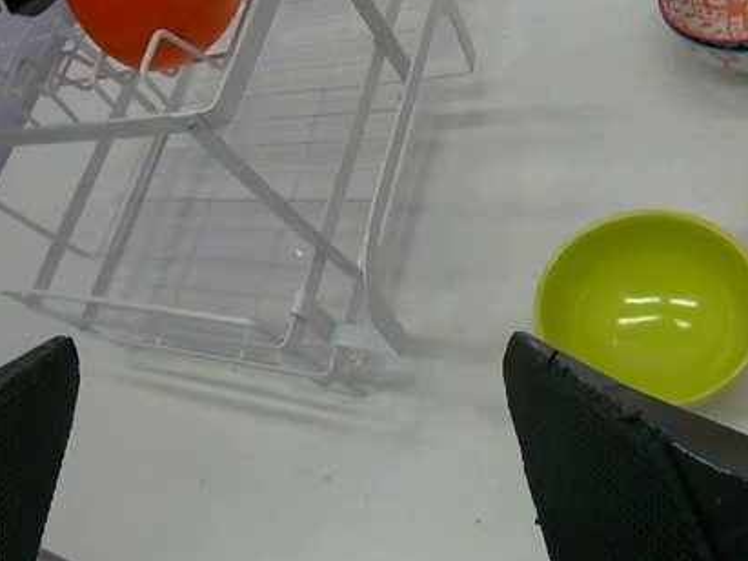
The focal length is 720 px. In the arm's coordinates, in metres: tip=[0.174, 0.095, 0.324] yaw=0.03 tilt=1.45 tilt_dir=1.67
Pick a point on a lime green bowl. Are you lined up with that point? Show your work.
Lime green bowl: pixel (654, 295)
Where the gripper would land if it went straight down: (611, 543)
Gap right in the picture ≈ 0.055 m
Gap up in the picture ≈ 0.122 m
Picture right, in the arm's axes = (cos(yaw), sin(yaw)) = (cos(0.03), sin(0.03)) = (1.000, 0.030)
Picture up, in the arm's axes = (-sin(yaw), cos(yaw)) = (-0.030, 1.000)
Move = gap right * picture right + gap up * picture up = 0.055 * (1.000, 0.030) + 0.122 * (-0.030, 1.000) = (0.051, 0.124) m
Goal = tip + move = (0.174, 0.095) + (0.051, 0.124) = (0.225, 0.219) m
Distance to move = sqrt(0.051^2 + 0.124^2) = 0.134 m
Lined up (within 0.02 m)? 0.134 >= 0.02, so no
